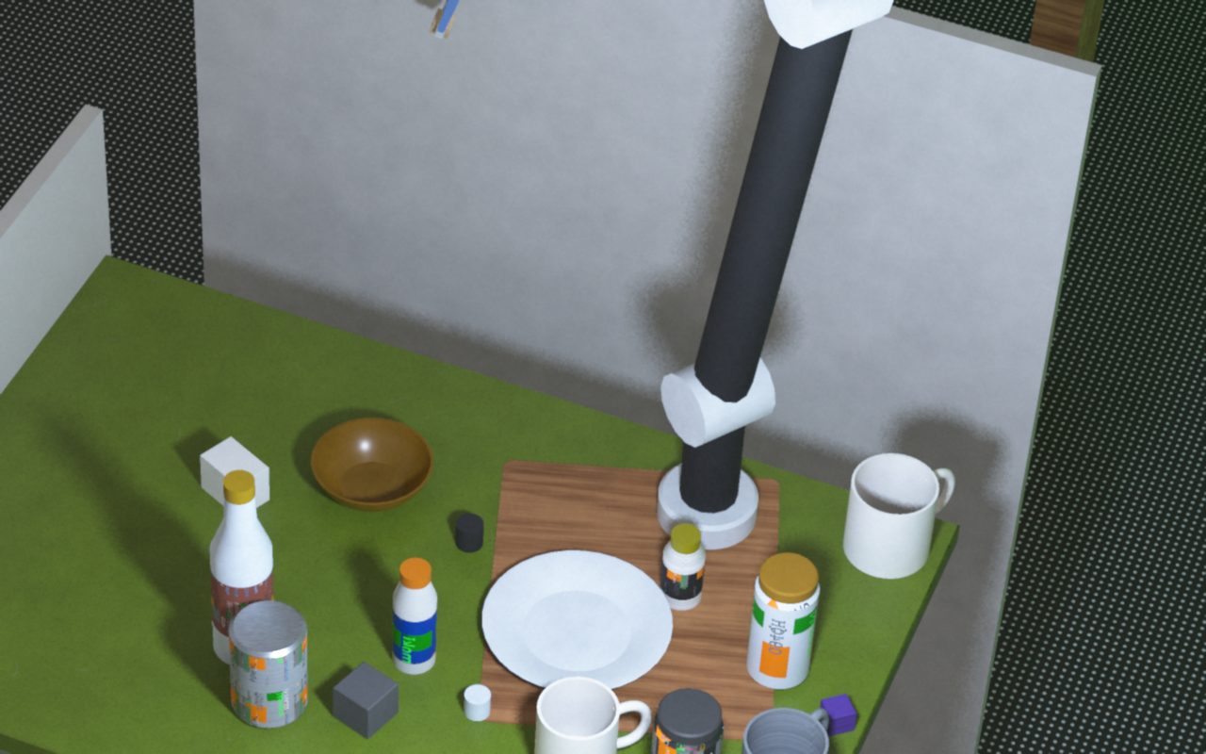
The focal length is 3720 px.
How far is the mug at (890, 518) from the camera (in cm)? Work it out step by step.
Real size ~ 12.6 cm
Edge pixels: (872, 575), (911, 457)
Apparent size = sqrt((911 - 872)**2 + (575 - 457)**2) = 124 px
Depth = focal length * real size / apparent size = 3720 * 12.6 / 124 = 378.0 cm
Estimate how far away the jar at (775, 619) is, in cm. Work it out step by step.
Real size ~ 6.1 cm
Edge pixels: (752, 617), (814, 624)
Apparent size = sqrt((814 - 752)**2 + (624 - 617)**2) = 62 px
Depth = focal length * real size / apparent size = 3720 * 6.1 / 62 = 366.0 cm
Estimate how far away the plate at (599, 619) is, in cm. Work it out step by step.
Real size ~ 18.8 cm
Edge pixels: (482, 618), (672, 620)
Apparent size = sqrt((672 - 482)**2 + (620 - 618)**2) = 190 px
Depth = focal length * real size / apparent size = 3720 * 18.8 / 190 = 368.1 cm
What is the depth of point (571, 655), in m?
3.67
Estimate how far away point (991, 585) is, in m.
4.26
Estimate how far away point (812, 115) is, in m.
3.33
